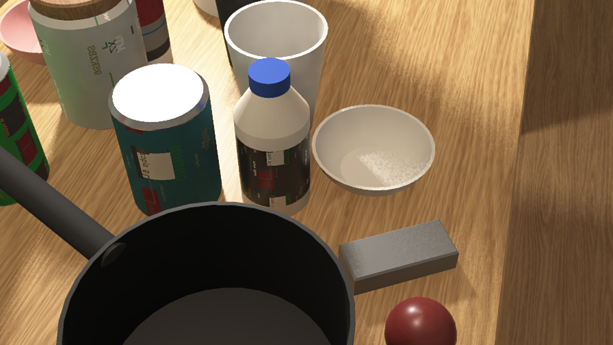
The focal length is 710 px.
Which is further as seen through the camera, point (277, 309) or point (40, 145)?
point (40, 145)

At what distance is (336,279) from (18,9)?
49.3cm

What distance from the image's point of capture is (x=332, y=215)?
58.2 centimetres

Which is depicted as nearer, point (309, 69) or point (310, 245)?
point (310, 245)

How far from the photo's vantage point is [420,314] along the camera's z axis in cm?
46.0

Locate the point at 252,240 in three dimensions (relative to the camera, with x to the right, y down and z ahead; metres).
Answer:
(-0.037, 0.047, 0.487)

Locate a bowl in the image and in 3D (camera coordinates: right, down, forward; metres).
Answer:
[373, 149], at (0.059, -0.020, 0.629)

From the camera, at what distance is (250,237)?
1.591ft

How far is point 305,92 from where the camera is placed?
596 mm

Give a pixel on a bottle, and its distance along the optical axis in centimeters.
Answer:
[273, 139], 51.5 centimeters

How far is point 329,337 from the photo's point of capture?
49.3 centimetres

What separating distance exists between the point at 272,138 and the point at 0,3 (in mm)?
2026

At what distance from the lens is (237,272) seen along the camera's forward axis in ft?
1.691

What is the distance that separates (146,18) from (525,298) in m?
1.080

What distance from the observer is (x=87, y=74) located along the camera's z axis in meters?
0.602

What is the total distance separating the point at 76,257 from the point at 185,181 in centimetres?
10.6

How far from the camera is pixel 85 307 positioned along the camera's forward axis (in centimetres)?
43.6

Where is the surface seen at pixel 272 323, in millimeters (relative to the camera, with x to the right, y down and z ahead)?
(-24, 108, 507)

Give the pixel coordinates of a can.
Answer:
(166, 137)

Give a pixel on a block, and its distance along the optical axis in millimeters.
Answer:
(397, 257), 526 millimeters

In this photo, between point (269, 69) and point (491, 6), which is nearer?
point (269, 69)
